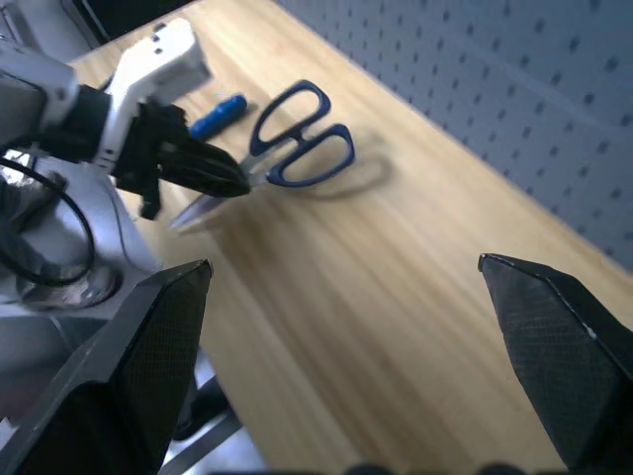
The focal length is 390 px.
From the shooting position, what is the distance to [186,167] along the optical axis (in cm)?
28.1

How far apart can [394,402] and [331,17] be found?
0.374m

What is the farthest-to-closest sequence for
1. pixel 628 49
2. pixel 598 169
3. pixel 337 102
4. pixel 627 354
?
1. pixel 337 102
2. pixel 598 169
3. pixel 628 49
4. pixel 627 354

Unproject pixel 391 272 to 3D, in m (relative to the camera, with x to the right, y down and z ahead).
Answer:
(0.058, 0.025, 0.281)

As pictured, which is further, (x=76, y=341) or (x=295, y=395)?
(x=76, y=341)

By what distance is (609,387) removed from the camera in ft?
0.199

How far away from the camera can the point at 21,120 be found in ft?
0.757

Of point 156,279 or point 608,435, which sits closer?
point 608,435

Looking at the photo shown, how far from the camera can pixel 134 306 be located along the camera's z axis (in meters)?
0.073

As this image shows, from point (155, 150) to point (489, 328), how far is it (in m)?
0.256

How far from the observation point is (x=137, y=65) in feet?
0.813

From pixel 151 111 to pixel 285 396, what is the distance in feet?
0.680

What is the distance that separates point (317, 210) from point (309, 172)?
40mm

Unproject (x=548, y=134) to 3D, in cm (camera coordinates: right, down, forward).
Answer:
(16.4, -7.1, 26.5)

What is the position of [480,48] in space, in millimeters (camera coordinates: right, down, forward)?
(120, -134, 273)

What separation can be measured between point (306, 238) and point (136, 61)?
0.550 feet

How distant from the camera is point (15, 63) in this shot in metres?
0.221

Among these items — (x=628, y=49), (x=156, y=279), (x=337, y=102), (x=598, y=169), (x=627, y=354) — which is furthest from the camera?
(x=337, y=102)

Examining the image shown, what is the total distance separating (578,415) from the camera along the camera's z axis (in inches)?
2.65

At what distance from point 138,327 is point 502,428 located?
0.236m

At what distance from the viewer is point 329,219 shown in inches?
12.17

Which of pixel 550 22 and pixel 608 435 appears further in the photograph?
pixel 550 22

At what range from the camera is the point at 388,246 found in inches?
11.48
